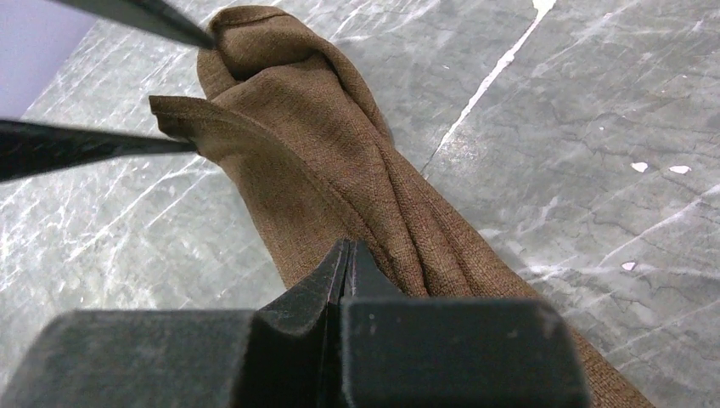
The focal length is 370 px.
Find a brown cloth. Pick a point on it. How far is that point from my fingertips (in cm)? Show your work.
Where the fingertips would meet: at (352, 248), depth ≈ 14.9 cm
Brown cloth: at (286, 125), depth ≈ 18.0 cm
Ahead = object depth - fingertip depth = 18.0 - 14.9 = 3.1 cm
Right of the fingertips ≈ -3.3 cm
Down from the fingertips ≈ -5.6 cm
Distance = √(ahead² + right² + down²) = √(3.1² + (-3.3)² + (-5.6)²) = 7.2 cm
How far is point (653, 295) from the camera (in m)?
0.11
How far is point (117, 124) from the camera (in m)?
0.32
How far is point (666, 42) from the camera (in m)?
0.14
